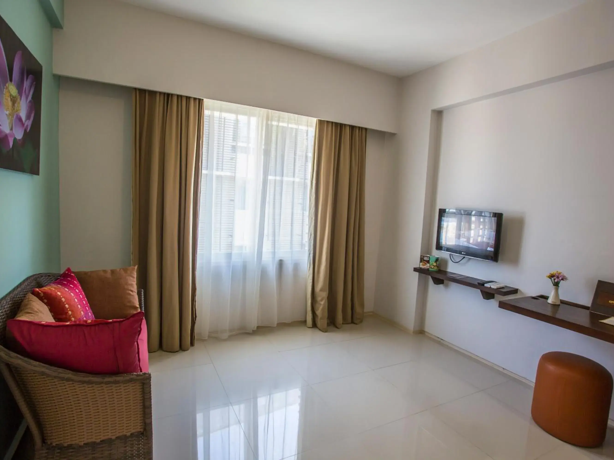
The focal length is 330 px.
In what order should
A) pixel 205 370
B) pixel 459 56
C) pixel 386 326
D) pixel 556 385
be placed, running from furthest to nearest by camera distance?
pixel 386 326 > pixel 459 56 > pixel 205 370 > pixel 556 385

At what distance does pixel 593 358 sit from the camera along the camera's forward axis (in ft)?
7.50

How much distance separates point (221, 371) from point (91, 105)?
236 centimetres

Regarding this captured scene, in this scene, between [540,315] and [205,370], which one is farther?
[205,370]

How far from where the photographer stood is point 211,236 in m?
3.13

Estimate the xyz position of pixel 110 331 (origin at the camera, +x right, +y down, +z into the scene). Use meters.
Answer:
(-0.79, 0.41, 1.36)

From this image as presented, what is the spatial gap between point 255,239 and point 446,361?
2.12m

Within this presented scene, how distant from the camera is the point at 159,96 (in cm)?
279

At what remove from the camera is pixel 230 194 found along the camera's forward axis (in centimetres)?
319

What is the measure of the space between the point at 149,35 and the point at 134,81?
39cm

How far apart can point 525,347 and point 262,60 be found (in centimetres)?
337

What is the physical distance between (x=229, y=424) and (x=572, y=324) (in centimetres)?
216

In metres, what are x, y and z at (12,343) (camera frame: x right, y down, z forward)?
(-1.18, 0.45, 1.36)

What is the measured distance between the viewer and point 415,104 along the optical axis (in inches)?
143

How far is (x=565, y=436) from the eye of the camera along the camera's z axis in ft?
6.60

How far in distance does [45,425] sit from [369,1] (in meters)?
3.04

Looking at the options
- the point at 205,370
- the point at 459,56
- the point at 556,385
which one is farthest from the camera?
the point at 459,56

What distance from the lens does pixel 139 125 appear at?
9.08 ft

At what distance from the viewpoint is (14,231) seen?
5.93ft

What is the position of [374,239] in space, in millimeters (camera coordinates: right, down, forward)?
(835, 117, 4115)

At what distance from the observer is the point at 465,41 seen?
2861 millimetres

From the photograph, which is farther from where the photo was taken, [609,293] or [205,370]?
[205,370]

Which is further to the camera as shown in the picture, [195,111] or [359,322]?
[359,322]
